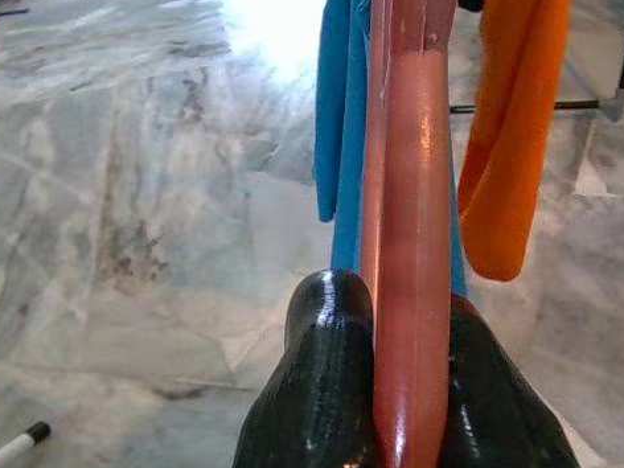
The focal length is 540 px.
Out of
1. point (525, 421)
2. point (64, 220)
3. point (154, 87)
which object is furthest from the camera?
point (154, 87)

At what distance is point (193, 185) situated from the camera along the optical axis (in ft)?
3.847

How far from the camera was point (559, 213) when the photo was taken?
3.288 feet

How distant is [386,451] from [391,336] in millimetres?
13

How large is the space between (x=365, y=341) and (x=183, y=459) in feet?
2.684

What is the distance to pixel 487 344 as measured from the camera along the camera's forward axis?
0.067m

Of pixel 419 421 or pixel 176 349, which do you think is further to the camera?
pixel 176 349

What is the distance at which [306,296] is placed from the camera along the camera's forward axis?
8.2 cm

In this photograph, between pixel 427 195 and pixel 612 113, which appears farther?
pixel 612 113

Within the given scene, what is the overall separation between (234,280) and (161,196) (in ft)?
0.964

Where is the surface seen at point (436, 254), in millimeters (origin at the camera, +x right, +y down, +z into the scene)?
(17, 3, 70)

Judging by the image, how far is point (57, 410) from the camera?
86.8 cm

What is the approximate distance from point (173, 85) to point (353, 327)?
1.474 metres

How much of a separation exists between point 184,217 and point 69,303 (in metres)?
0.268

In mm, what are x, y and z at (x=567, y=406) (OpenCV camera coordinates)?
(386, 260, 766)

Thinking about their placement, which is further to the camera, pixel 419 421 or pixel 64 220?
pixel 64 220

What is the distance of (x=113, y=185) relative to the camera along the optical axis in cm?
120.1

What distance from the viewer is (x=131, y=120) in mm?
1353

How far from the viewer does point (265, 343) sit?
897mm

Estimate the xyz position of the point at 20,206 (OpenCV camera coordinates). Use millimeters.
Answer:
(-620, -56, 1189)

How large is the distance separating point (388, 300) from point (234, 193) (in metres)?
1.095

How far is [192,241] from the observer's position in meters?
1.066

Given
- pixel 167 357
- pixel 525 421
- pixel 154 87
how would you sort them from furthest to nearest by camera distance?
pixel 154 87
pixel 167 357
pixel 525 421
